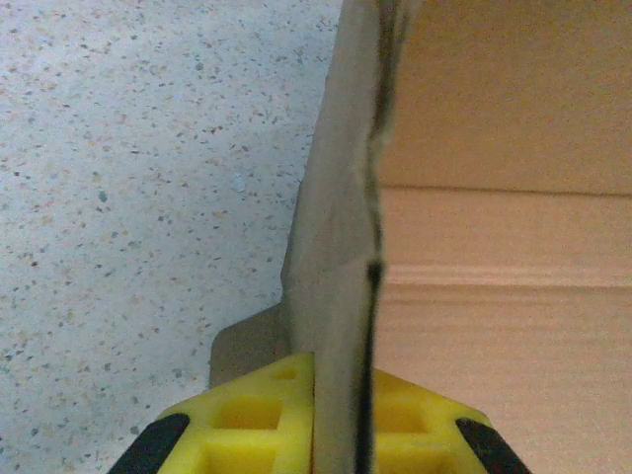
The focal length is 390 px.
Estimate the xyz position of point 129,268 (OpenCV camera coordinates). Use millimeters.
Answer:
(-85, 14, 175)

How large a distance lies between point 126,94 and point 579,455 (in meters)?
0.280

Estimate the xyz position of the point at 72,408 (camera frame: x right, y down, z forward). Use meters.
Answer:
(-0.101, 0.071, 0.158)

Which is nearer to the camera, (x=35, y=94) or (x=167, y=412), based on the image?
(x=167, y=412)

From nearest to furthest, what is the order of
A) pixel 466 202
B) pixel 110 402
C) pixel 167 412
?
pixel 167 412
pixel 110 402
pixel 466 202

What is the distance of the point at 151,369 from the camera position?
165 millimetres

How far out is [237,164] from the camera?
0.634 ft

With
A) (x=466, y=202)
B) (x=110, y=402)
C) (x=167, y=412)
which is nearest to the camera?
(x=167, y=412)

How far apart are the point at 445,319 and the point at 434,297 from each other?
1.1cm

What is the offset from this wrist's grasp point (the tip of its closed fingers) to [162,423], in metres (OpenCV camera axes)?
(-0.026, -0.004, -0.032)

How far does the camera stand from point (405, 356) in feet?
0.591

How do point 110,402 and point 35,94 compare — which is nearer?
point 110,402

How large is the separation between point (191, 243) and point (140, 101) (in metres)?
0.081

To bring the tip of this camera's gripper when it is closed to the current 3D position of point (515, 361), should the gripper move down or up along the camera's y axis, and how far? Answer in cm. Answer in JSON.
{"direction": "down", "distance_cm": 2.5}

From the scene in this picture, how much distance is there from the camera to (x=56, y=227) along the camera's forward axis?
176 millimetres

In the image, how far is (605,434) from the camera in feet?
0.578

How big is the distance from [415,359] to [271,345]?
68 millimetres

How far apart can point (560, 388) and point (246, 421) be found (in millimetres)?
172

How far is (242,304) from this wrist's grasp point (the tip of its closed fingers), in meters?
0.090

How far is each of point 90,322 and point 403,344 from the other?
141mm

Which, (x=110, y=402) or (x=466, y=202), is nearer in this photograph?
(x=110, y=402)

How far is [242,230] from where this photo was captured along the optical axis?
0.606 ft

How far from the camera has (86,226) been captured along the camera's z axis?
0.177 metres

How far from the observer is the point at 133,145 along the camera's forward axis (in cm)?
19.0

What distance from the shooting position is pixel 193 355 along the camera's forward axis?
0.168 meters

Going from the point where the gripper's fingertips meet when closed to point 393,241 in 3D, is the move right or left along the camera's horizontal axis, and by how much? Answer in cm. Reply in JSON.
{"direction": "right", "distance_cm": 3.6}

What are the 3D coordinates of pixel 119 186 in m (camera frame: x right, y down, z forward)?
(-0.094, -0.024, 0.184)
